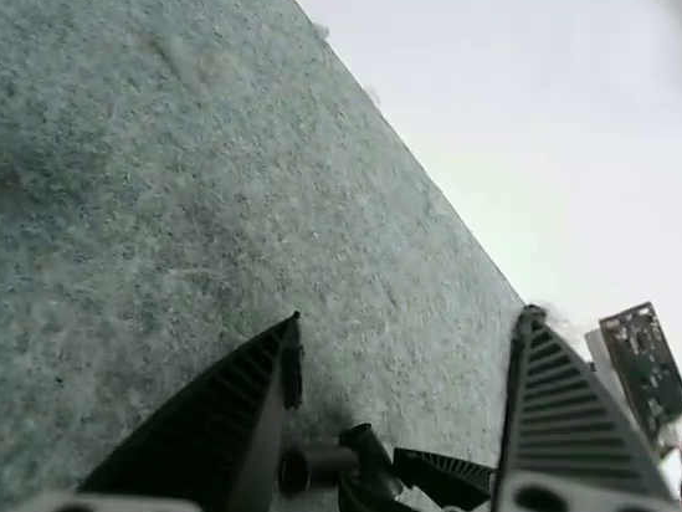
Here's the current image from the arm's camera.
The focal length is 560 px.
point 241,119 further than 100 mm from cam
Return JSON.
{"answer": true}
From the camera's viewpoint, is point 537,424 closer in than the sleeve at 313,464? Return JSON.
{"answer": true}
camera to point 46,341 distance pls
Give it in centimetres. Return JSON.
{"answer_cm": 16.7}
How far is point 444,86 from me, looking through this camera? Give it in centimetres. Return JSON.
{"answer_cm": 41.6}
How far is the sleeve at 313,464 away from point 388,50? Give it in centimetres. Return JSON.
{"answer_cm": 30.2}
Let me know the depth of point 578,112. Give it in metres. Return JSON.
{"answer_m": 0.410}
